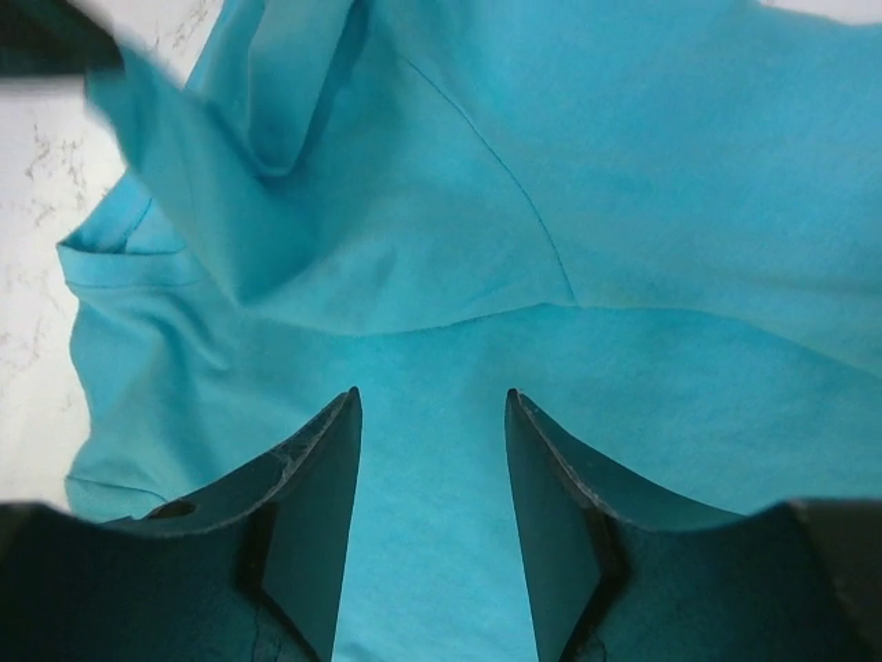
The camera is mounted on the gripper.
Question: How far forward along the gripper's pointing direction does the teal cloth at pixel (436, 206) sit relative to the gripper's fingertips?
A: 16 cm
B: 35 cm
C: 8 cm
D: 4 cm
Answer: C

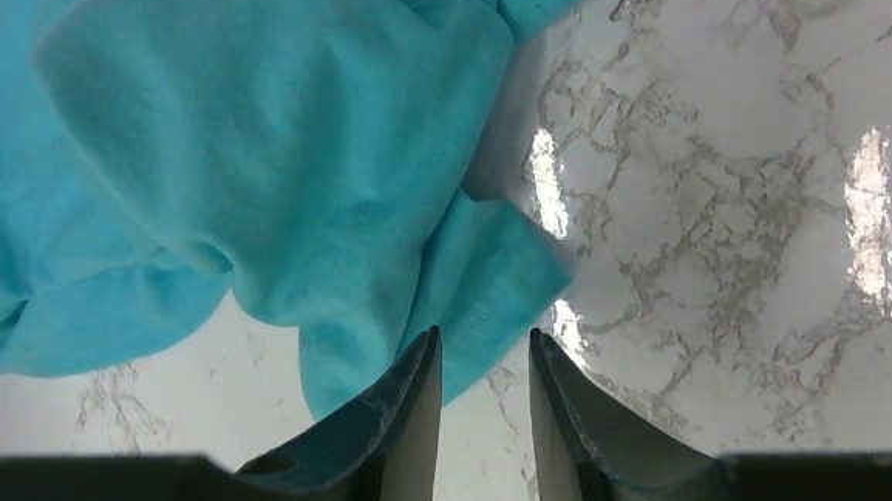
Question: How far forward along the gripper's pointing direction does the teal cloth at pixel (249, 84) sit relative to the gripper's fingertips?
A: 4 cm
B: 2 cm
C: 19 cm
D: 9 cm
Answer: A

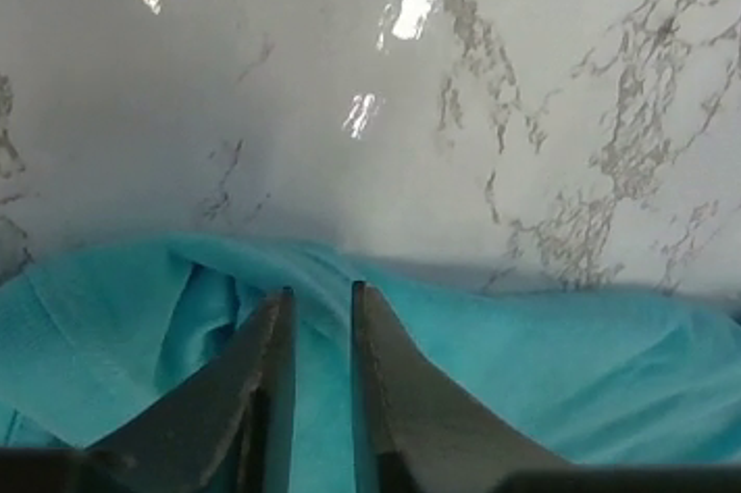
Question: How far forward along the gripper's pointing direction does the teal cloth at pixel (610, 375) sit relative to the gripper's fingertips?
A: 2 cm
B: 13 cm
C: 4 cm
D: 7 cm
Answer: C

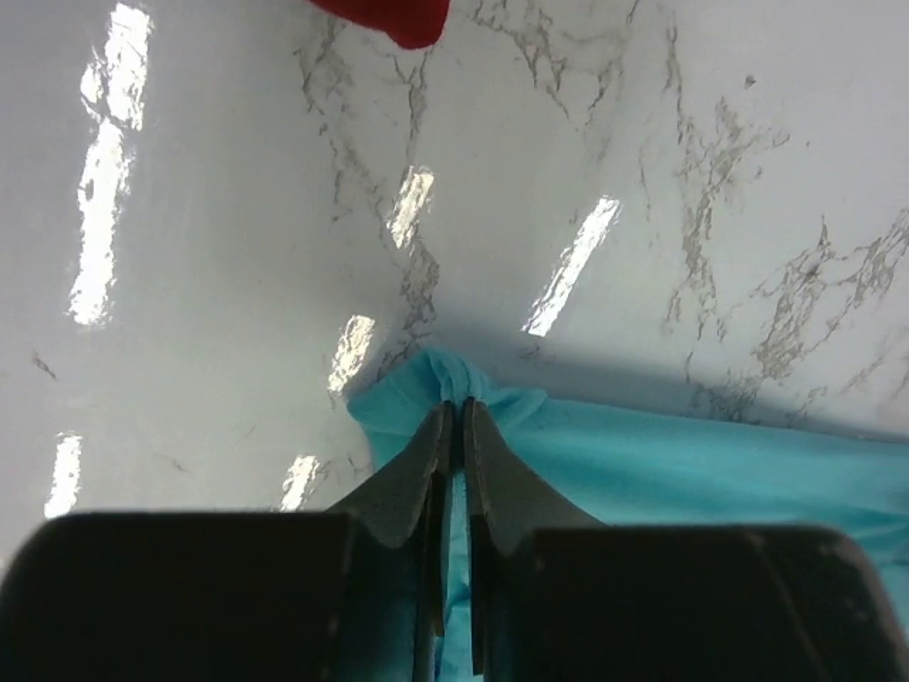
Question: How far forward along the gripper's pointing direction does the teal cloth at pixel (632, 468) sit relative to the gripper's fingertips? [cm]
Answer: 3 cm

